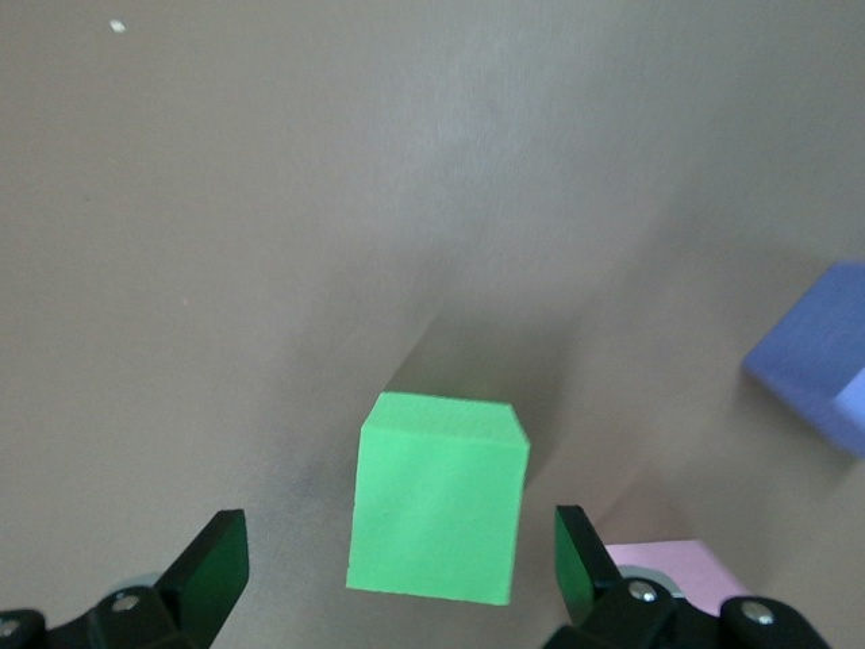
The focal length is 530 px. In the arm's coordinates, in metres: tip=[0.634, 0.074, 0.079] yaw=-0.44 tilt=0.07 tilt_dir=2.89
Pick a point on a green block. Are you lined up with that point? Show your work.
Green block: pixel (438, 498)
Spot straight below the gripper: (409, 483)
Error right in the image ≈ 0.011 m
Error up in the image ≈ -0.006 m
Image right, in the arm's axes = (cos(yaw), sin(yaw)) = (cos(-0.44), sin(-0.44)) = (0.905, -0.426)
Image up, in the arm's axes = (-sin(yaw), cos(yaw)) = (0.426, 0.905)
Move = error right × image right + error up × image up = 0.011 × (0.905, -0.426) + (-0.006) × (0.426, 0.905) = (0.007, -0.010) m
Goal = tip + move = (0.634, 0.074) + (0.007, -0.010) = (0.641, 0.064) m
Distance to move = √(0.007² + (-0.010)²) = 0.012 m
Lined up (within 0.02 m)? 0.012 < 0.02, so yes
